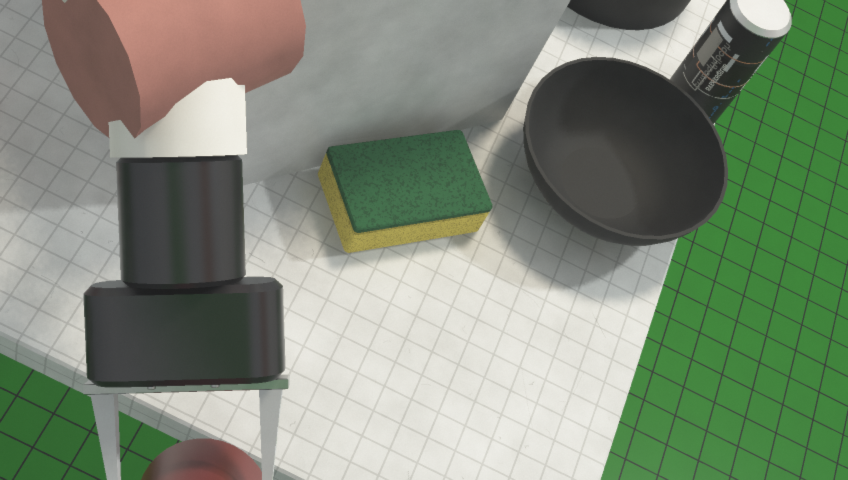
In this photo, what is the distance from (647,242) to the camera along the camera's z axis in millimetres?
1000

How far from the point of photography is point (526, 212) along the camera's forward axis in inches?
41.19

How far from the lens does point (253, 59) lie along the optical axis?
0.710m

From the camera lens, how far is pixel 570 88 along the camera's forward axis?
1078 mm

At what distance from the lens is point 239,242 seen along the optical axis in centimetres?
72.4

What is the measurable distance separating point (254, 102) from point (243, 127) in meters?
0.172

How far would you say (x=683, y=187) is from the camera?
1.076 meters

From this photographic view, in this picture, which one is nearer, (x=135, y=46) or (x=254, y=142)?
(x=135, y=46)

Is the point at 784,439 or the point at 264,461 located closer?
the point at 264,461

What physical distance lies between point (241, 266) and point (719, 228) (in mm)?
1600

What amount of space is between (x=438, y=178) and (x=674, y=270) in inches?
47.94

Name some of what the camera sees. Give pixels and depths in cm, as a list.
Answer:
- sponge [403,190]: 97.9 cm
- bowl [623,152]: 109.9 cm

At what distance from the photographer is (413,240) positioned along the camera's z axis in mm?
997

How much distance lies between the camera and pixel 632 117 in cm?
110.0

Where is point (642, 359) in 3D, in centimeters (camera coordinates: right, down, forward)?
(33.2, 18.2, 203.9)

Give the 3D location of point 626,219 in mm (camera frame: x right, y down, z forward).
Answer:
(161, -16, 1065)

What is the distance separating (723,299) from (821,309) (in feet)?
0.583

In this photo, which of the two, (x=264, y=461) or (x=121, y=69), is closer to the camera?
(x=121, y=69)
